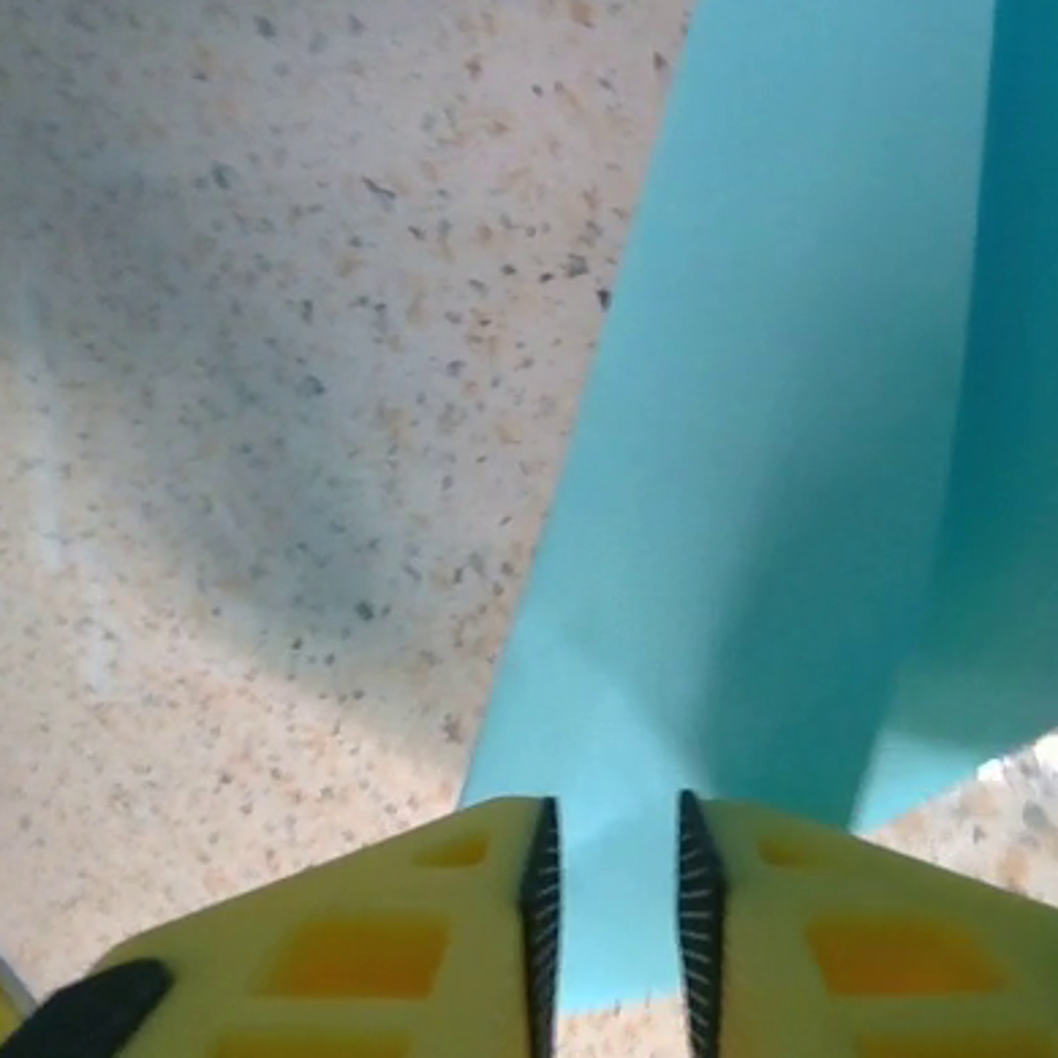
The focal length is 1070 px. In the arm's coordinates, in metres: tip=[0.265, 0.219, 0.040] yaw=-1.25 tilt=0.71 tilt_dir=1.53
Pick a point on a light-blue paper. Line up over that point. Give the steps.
Light-blue paper: at (1032, 354)
Going straight down, the gripper lands at: (809, 711)
Gap right in the picture ≈ 0.021 m
Gap up in the picture ≈ 0.042 m
Picture right, in the arm's axes = (cos(yaw), sin(yaw)) = (cos(-1.25), sin(-1.25)) = (0.315, -0.949)
Picture up, in the arm's axes = (-sin(yaw), cos(yaw)) = (0.949, 0.315)
Move = gap right · picture right + gap up · picture up = 0.021 · (0.315, -0.949) + 0.042 · (0.949, 0.315) = (0.046, -0.007) m
New position = tip + move = (0.265, 0.219) + (0.046, -0.007) = (0.311, 0.212) m
Length of the move = √(0.046² + (-0.007)²) = 0.047 m
Lined up before the move (within 0.02 m)? 0.047 ≥ 0.02, so no
